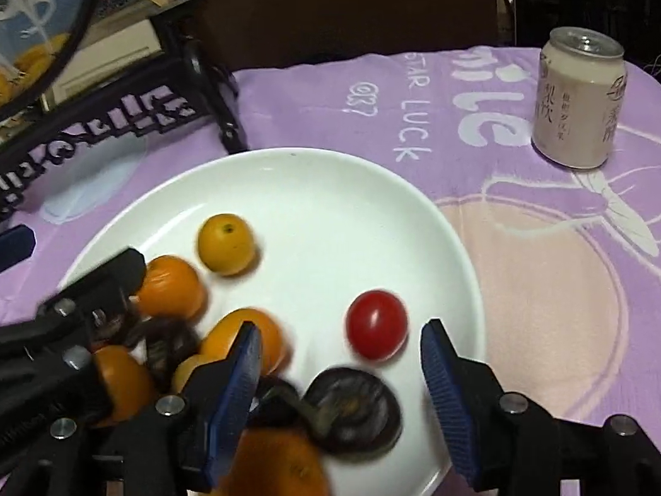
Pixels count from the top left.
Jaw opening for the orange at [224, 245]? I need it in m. 0.034 m.
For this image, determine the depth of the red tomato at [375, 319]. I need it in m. 0.164 m.
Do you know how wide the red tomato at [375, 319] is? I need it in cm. 2.7 cm.
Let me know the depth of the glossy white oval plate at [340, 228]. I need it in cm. 23.0 cm.
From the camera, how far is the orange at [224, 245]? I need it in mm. 208 mm.
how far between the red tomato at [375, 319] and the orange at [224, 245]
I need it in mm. 96 mm.
